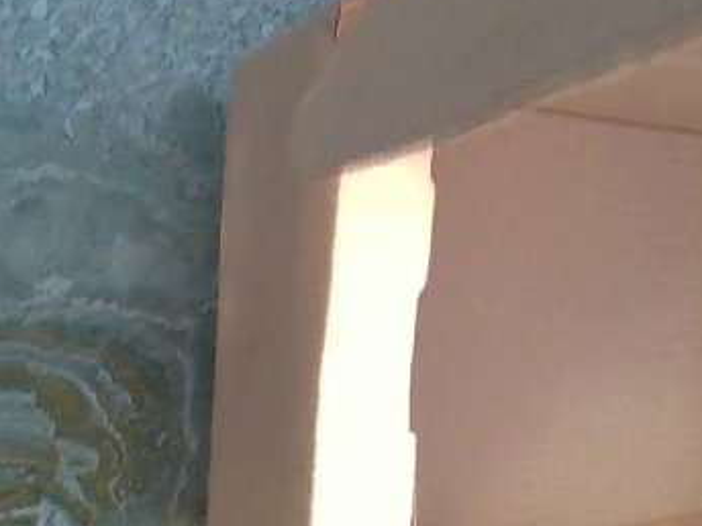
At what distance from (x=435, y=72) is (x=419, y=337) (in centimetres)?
8.2

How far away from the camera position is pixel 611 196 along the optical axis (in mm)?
184

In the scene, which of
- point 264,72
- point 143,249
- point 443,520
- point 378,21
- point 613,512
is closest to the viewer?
point 378,21

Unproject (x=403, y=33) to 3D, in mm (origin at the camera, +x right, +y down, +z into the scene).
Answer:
(6, -27, 97)

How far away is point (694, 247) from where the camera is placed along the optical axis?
198 millimetres

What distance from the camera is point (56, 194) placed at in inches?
5.48

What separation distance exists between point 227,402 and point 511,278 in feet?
0.231

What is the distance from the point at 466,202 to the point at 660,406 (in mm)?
77

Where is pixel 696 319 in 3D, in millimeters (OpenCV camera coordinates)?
(84, 14, 200)

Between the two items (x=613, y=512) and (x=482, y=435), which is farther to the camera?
(x=613, y=512)

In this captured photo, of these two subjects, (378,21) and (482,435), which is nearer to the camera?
(378,21)

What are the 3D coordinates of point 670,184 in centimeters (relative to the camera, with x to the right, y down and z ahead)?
(7.4, -1.8, 19.2)

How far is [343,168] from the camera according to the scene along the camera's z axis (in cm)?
10.3

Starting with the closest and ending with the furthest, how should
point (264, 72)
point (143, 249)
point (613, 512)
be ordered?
1. point (264, 72)
2. point (143, 249)
3. point (613, 512)

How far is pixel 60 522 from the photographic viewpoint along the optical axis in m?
0.140

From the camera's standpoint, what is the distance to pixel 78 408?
0.142 m

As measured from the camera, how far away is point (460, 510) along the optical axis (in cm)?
17.3

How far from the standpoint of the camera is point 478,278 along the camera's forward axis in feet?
0.554

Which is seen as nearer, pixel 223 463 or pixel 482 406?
pixel 223 463

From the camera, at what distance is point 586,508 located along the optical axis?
19.0 cm

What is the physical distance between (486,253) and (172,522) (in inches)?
3.28
